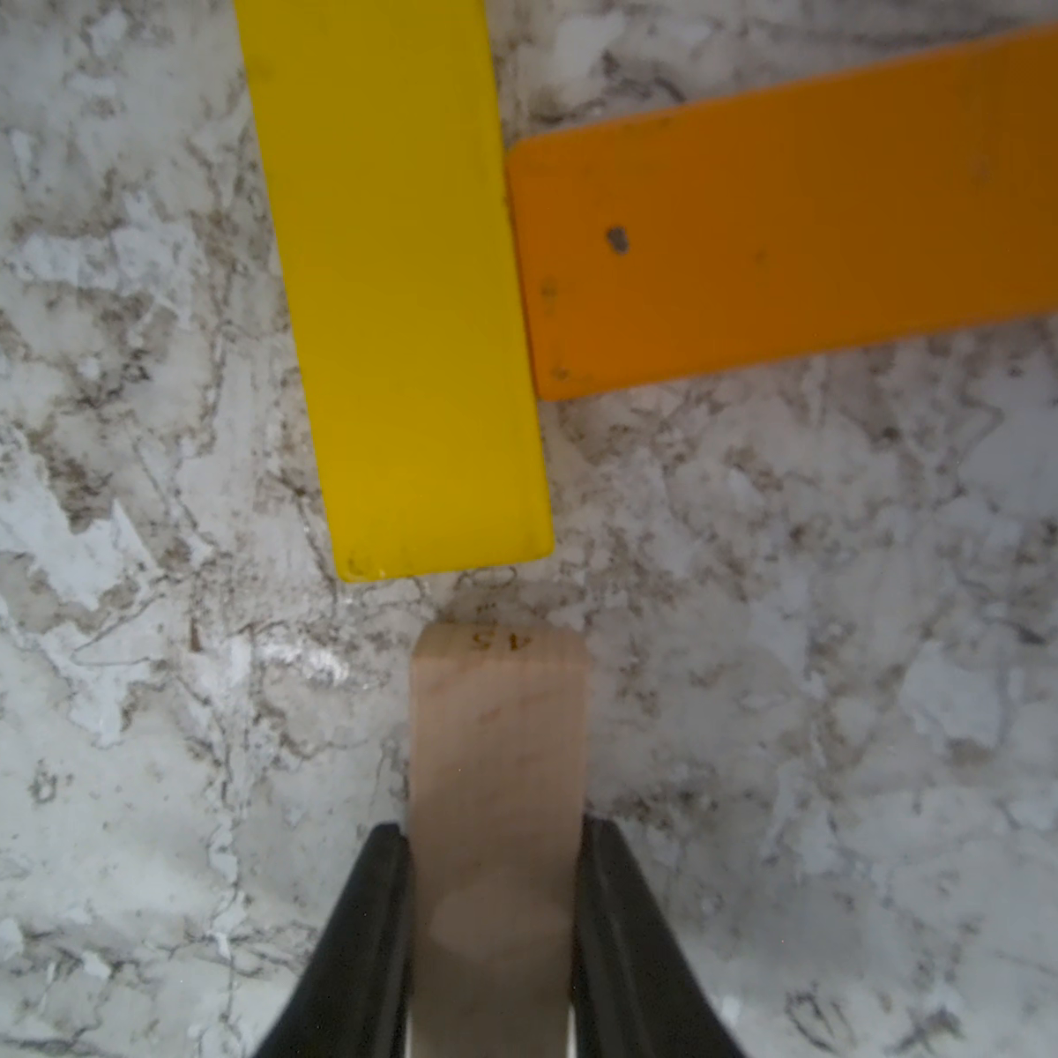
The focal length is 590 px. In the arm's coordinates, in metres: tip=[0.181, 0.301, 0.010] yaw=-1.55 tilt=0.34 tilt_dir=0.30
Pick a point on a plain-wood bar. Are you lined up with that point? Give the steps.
Plain-wood bar: at (498, 733)
Where the gripper would land: (481, 863)
Error right in the picture: about 0.004 m
Error up in the picture: about 0.026 m
Picture right, in the arm's axes = (cos(yaw), sin(yaw)) = (cos(-1.55), sin(-1.55)) = (0.021, -1.000)
Picture up, in the arm's axes = (-sin(yaw), cos(yaw)) = (1.000, 0.021)
Move = error right * picture right + error up * picture up = 0.004 * (0.021, -1.000) + 0.026 * (1.000, 0.021) = (0.026, -0.003) m
Target = tip + move = (0.181, 0.301) + (0.026, -0.003) = (0.207, 0.298) m
Length of the move = sqrt(0.026^2 + (-0.003)^2) = 0.026 m
Lined up (within 0.02 m)? 0.026 >= 0.02, so no
